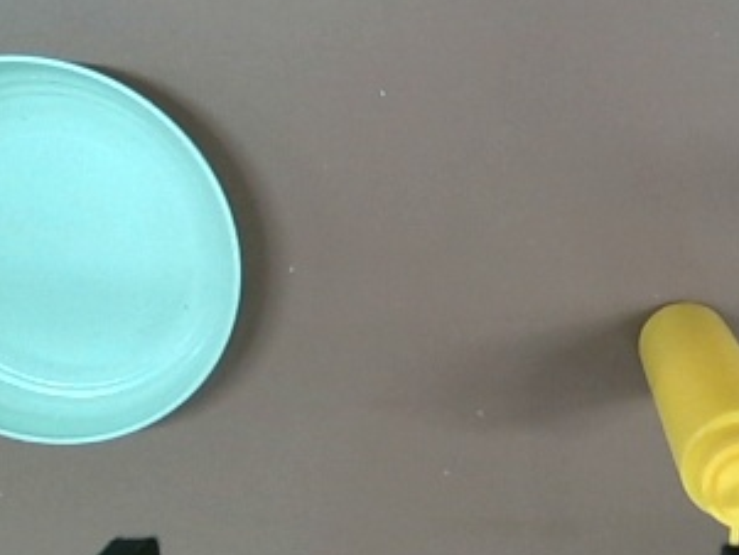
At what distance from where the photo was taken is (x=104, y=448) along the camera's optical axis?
54.9 centimetres

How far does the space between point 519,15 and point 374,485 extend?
10.36 inches

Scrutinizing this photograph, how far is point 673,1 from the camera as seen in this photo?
429mm

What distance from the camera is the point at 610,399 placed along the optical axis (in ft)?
1.630

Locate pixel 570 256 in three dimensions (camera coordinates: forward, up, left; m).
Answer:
(0.475, 0.011, -0.102)

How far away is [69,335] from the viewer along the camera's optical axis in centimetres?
52.5

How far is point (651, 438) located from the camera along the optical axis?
50.0 cm

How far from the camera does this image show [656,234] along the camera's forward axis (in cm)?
46.5

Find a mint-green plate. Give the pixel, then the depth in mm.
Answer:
(35, 246), 512 mm

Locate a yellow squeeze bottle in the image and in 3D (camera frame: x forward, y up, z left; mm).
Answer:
[718,413], at (353, -53, -133)

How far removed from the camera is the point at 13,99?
0.484 m

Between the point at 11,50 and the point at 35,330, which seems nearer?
the point at 11,50

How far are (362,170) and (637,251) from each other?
0.474 feet

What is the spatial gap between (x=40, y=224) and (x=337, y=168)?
15.4 centimetres

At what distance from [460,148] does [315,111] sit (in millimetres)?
73

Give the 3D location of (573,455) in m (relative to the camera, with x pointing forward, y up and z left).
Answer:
(0.510, -0.096, -0.110)

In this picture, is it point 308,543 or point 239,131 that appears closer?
point 239,131

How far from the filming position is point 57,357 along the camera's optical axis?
0.530 m
